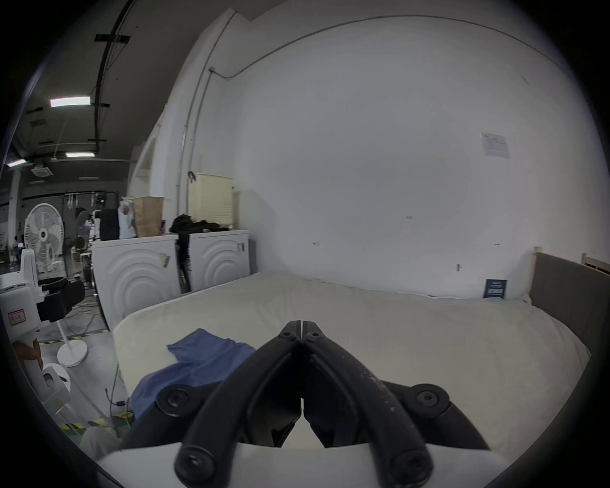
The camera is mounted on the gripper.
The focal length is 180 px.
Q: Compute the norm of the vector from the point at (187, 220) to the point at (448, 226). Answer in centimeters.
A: About 186.8 centimeters
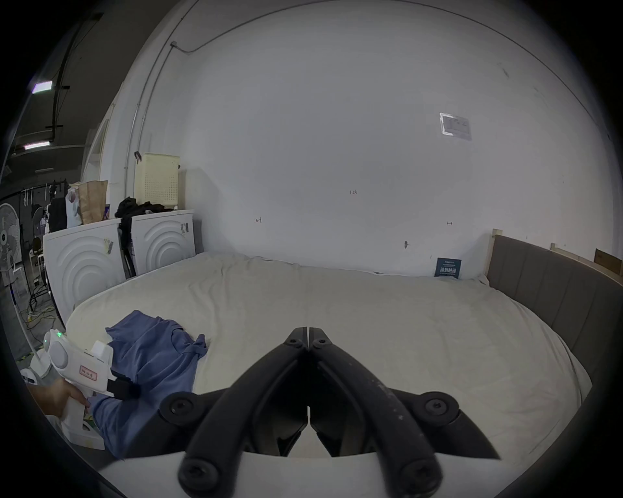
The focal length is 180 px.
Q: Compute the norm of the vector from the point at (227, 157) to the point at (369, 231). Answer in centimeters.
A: About 119.1 centimeters
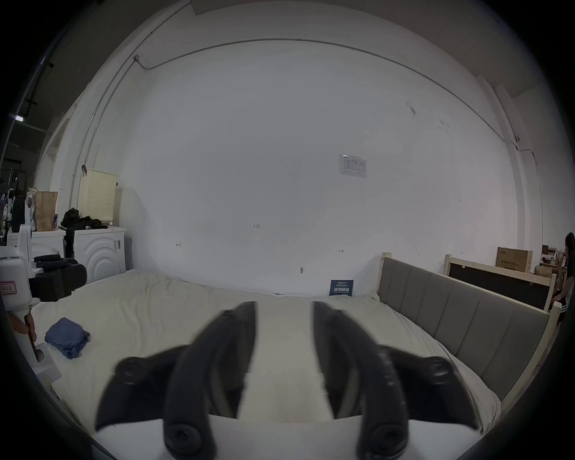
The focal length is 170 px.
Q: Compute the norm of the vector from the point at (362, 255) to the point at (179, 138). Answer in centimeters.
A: About 181.1 centimeters
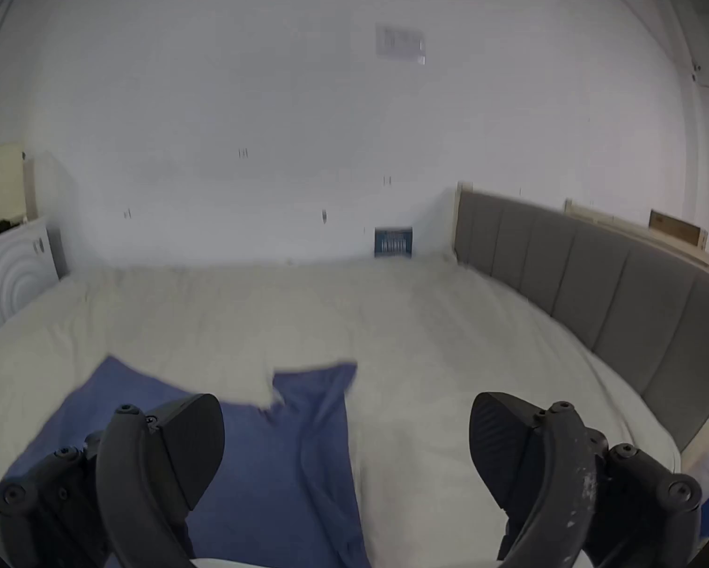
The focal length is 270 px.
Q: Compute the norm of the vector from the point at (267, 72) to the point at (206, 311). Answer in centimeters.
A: About 95.8 centimeters
